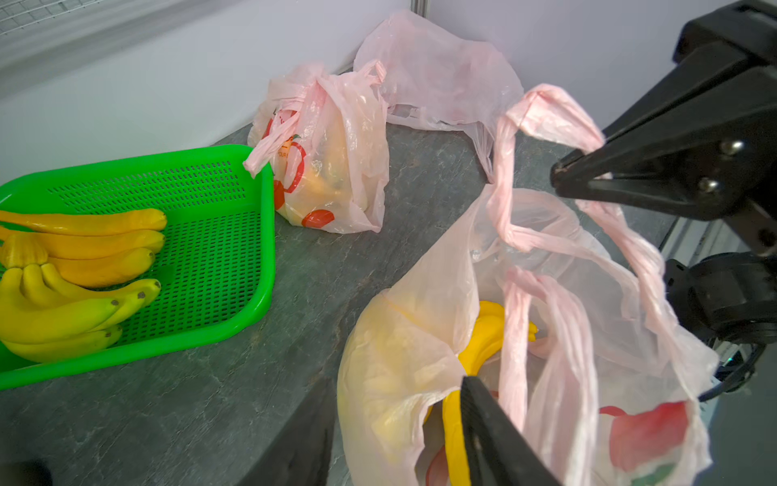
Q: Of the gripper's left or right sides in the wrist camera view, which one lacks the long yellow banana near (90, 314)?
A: right
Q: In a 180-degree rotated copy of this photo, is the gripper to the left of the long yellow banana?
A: yes
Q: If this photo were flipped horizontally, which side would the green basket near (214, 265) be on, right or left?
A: right
